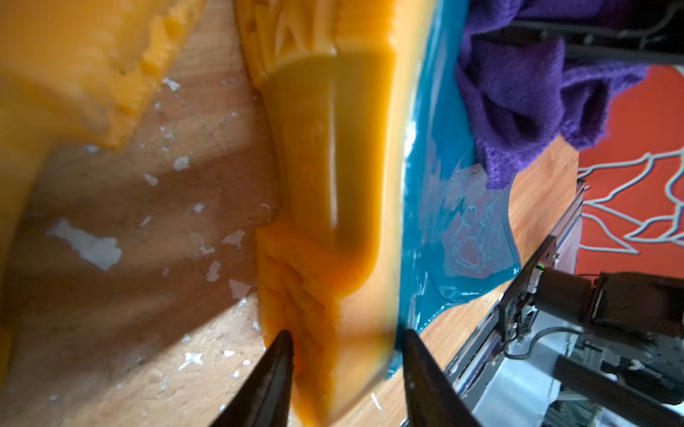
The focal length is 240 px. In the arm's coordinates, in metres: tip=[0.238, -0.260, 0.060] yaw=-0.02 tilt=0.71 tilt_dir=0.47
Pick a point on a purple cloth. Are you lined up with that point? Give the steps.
Purple cloth: pixel (533, 95)
Going straight down, the gripper lands at: (345, 341)
Error right in the image ~ 0.084 m
Error up in the image ~ 0.095 m
Image right, in the arm's axes = (cos(yaw), sin(yaw)) = (cos(-0.02), sin(-0.02)) = (1.000, -0.020)
Image up, in the arm's axes = (-sin(yaw), cos(yaw)) = (0.020, 1.000)
Move = error right * image right + error up * image up = 0.084 * (1.000, -0.020) + 0.095 * (0.020, 1.000) = (0.086, 0.093) m
Goal = tip + move = (0.238, -0.260) + (0.086, 0.093) = (0.324, -0.167) m
Length of the move = sqrt(0.086**2 + 0.093**2) = 0.127 m
Lined up (within 0.02 m)? 0.127 >= 0.02, so no
